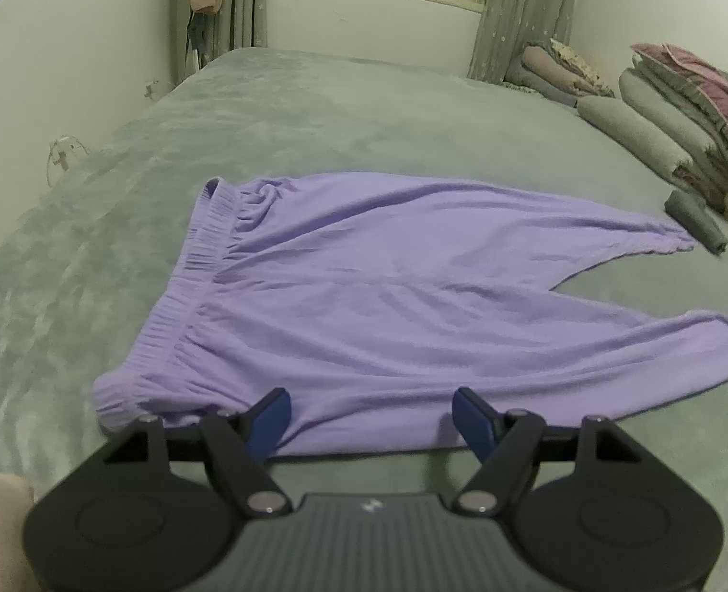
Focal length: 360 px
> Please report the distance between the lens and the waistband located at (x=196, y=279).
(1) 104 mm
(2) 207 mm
(2) 207 mm
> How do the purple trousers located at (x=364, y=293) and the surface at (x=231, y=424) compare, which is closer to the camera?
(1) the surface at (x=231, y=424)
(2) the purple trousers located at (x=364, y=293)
(1) the surface at (x=231, y=424)
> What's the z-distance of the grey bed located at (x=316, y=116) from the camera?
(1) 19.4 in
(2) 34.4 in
(1) 19.4 in
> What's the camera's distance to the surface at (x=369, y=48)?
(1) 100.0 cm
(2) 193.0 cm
(2) 193.0 cm
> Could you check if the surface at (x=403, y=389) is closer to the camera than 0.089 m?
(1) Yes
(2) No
(2) No
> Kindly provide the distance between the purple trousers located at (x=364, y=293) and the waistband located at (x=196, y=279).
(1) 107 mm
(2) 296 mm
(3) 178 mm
(1) 107 mm
